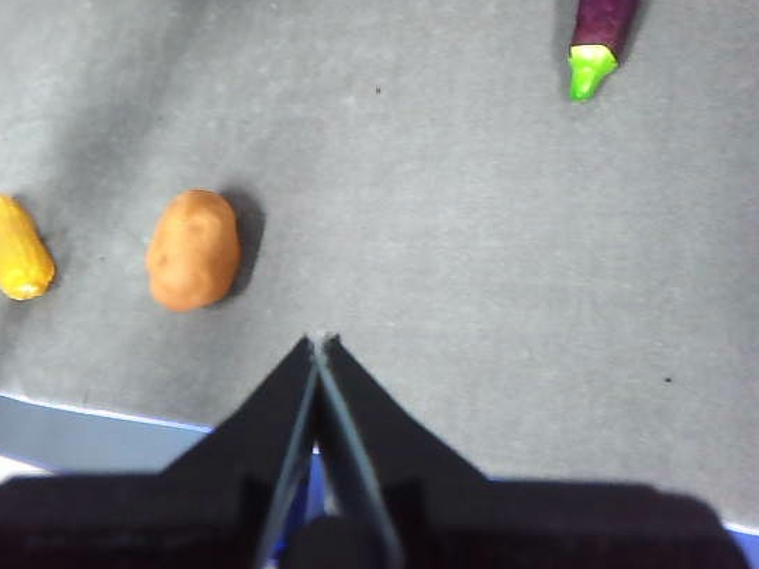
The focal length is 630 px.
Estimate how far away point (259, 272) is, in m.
0.470
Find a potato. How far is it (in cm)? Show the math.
Location: (195, 245)
Opposite edges: (175, 311), (214, 193)
Size in the image = sqrt((214 - 175)**2 + (311 - 193)**2) = 124 px
Real size ~ 9.0 cm
Depth = focal length * real size / size in the image = 630 * 9.0 / 124 = 45.7 cm
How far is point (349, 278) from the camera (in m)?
0.432
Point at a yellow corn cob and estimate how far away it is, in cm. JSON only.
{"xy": [20, 259], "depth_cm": 54.8}
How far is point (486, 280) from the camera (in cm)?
38.7
